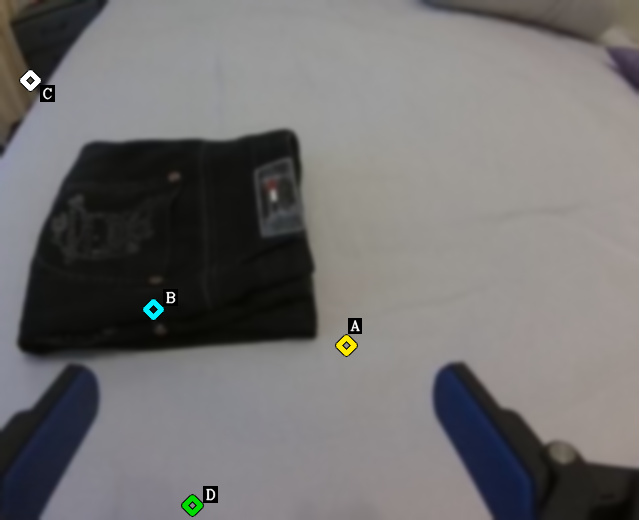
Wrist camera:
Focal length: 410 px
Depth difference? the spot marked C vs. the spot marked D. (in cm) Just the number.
116.5
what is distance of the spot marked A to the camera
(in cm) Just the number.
29.5
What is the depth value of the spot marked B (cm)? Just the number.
27.9
